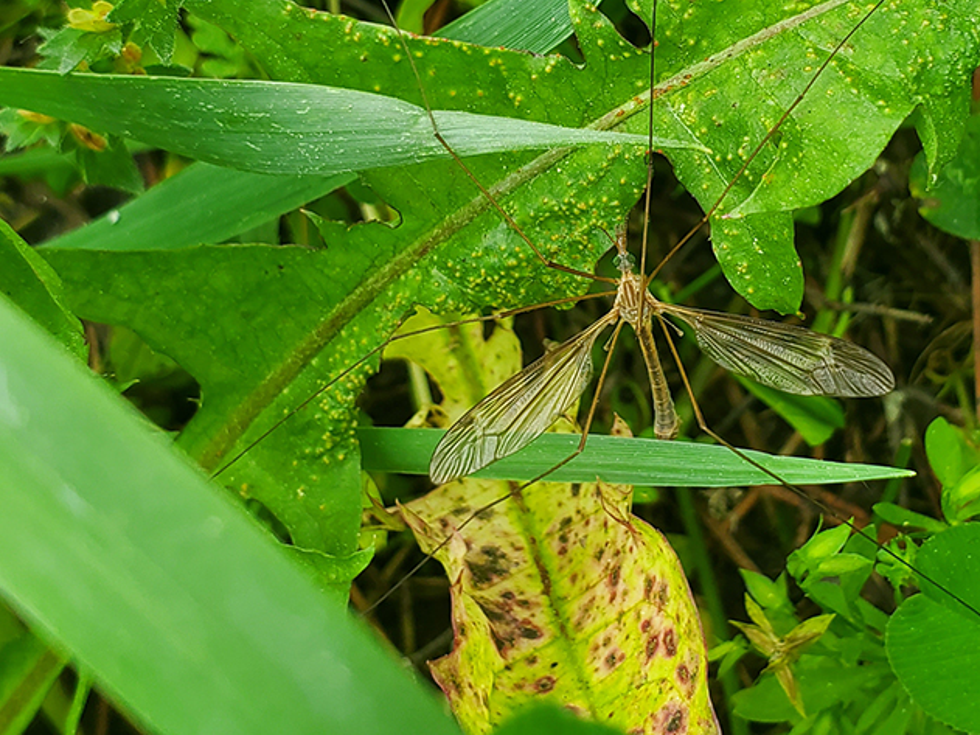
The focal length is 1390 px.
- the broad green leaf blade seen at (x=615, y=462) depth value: 4.3 inches.
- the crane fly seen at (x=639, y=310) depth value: 4.7 inches.
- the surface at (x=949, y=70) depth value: 4.3 inches.
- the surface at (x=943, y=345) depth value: 5.7 inches.
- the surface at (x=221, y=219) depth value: 4.7 inches.
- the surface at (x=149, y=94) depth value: 3.9 inches.
